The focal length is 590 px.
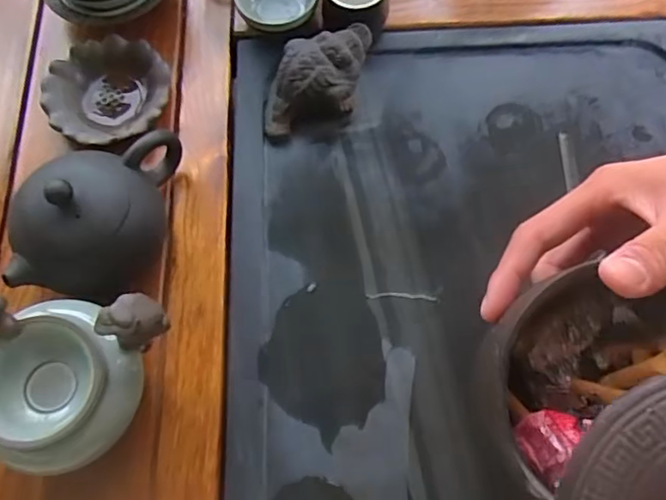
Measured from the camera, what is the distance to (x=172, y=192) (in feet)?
1.38

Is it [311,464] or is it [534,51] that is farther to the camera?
[534,51]

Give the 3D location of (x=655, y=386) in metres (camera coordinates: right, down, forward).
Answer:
(0.099, 0.042, 0.180)

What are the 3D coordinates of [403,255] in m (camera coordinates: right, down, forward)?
(0.050, 0.004, 0.416)

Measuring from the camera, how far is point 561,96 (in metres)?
0.46

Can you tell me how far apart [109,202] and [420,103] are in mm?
242

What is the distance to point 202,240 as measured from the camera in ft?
1.34

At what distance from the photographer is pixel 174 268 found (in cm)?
40.0

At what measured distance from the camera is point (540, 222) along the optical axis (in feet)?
0.89

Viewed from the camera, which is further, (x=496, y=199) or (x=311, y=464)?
(x=496, y=199)

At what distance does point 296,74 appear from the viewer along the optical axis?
42.2cm

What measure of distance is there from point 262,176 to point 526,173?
197 mm

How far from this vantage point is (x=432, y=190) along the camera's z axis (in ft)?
1.43

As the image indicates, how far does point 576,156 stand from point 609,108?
4.9 centimetres

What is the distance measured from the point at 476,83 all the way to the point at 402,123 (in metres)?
0.07

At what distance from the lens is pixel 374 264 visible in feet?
1.35

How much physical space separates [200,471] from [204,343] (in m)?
0.08

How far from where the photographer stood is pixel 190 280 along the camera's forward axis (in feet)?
1.30

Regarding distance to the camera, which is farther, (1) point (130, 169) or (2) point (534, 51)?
(2) point (534, 51)

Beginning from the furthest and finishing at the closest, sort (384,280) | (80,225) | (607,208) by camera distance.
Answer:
(384,280), (80,225), (607,208)

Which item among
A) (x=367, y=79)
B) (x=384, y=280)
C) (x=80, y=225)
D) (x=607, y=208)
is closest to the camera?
(x=607, y=208)

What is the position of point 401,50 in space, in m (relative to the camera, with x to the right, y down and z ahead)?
(0.055, -0.160, 0.469)

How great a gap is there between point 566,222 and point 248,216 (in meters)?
0.23
